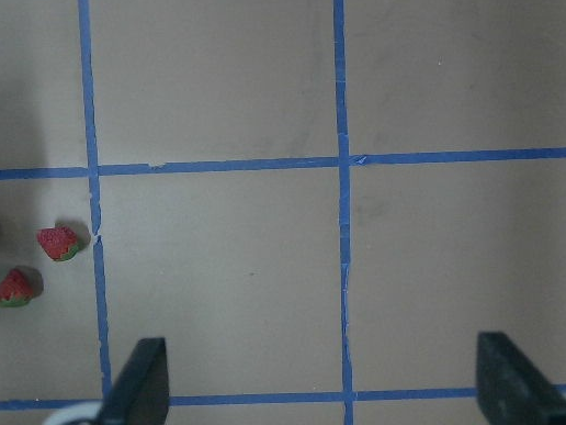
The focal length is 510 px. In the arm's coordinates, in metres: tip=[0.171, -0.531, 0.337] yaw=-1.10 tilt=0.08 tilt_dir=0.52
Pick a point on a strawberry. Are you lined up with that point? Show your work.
Strawberry: pixel (57, 241)
Where the gripper would land: (298, 215)
Offset right in the picture ≈ -0.225 m
Offset up in the picture ≈ -0.014 m
Picture right, in the arm's axes = (cos(yaw), sin(yaw)) = (cos(-1.10), sin(-1.10)) = (0.454, -0.891)
Picture up, in the arm's axes = (-sin(yaw), cos(yaw)) = (0.891, 0.454)
Move = offset right · picture right + offset up · picture up = -0.225 · (0.454, -0.891) + (-0.014) · (0.891, 0.454) = (-0.115, 0.194) m
Goal = tip + move = (0.171, -0.531) + (-0.115, 0.194) = (0.056, -0.337) m
Length of the move = √((-0.115)² + 0.194²) = 0.226 m
Lined up (within 0.02 m)? 0.226 ≥ 0.02, so no
